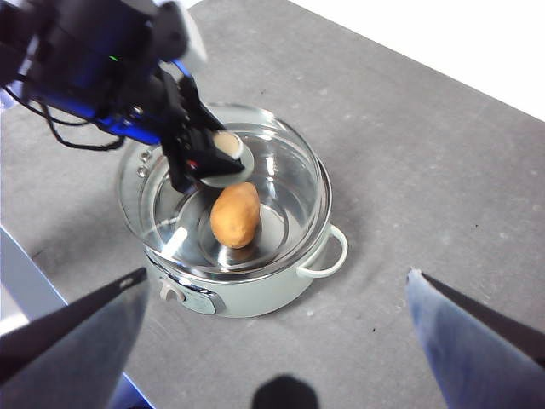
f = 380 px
Prompt: right or left: the lid at column 286, row 175 position relative to gripper in the photo?
Response: right

Prompt: To bring the potato at column 236, row 215 into line with the stationary gripper, toward which side of the picture should it be moved?
Response: right

Prompt: Comparing the gripper with the pot at column 255, row 280, is the gripper the one farther to the right?
Response: yes

Prompt: In the image, to move the lid at column 286, row 175 to the pot at column 255, row 280, is the direction down or up?
Response: down

Prompt: If someone slid the potato at column 236, row 215 over to the pot at column 255, row 280, would it travel up or down in the frame?
Response: down

